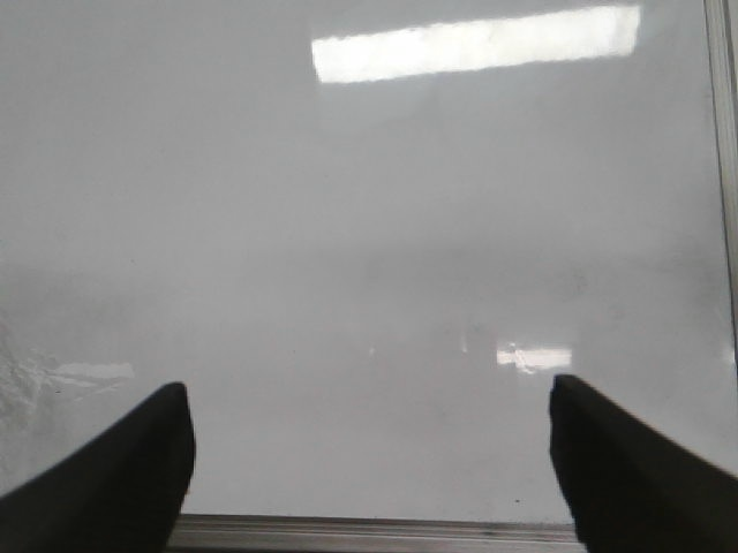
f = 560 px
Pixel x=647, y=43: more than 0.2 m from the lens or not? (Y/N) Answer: Y
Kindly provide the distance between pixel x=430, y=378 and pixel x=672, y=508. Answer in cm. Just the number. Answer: 25.5
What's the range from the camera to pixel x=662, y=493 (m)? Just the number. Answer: 0.071
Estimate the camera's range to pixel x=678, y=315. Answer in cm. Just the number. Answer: 30.8
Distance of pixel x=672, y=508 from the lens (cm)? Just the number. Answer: 6.8
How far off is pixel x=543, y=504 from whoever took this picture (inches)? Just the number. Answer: 12.2
